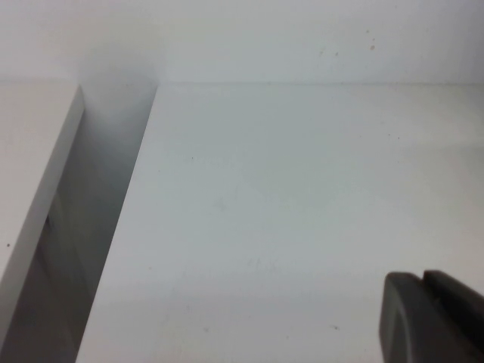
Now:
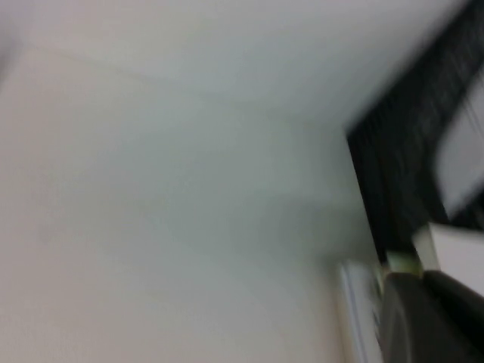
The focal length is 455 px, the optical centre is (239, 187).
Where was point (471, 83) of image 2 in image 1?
out of view
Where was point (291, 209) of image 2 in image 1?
[460, 143]
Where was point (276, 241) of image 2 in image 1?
[455, 172]
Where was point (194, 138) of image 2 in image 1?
[330, 109]
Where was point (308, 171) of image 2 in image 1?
[465, 111]
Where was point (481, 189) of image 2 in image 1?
out of view
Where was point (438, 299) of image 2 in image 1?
on the gripper
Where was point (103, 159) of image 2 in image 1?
[249, 140]
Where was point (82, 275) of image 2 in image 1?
[258, 226]
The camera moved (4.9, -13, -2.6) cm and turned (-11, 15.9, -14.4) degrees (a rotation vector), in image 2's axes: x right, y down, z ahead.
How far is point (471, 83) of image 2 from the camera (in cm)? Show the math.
Match in image 1: out of view, so can't triangulate
Depth ≈ 47.4 cm
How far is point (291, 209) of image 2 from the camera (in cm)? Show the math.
Match in image 1: (460, 143)
Lens distortion: small
Without the rotation = (460, 143) rotated by (11, -15.9, 14.4) degrees = (338, 99)
Disparity in y = 99 − 209 = -110 px
Pixels from centre = 99 − 187 = -88 px
Depth = (focal length × move down − pixels from centre × move ahead) ÷ disparity = (455 × (-13) − (-88) × (-2.6)) ÷ (-110) = (-5915 − 228.8) ÷ (-110) = -6143.8 ÷ (-110) = 55.9 cm
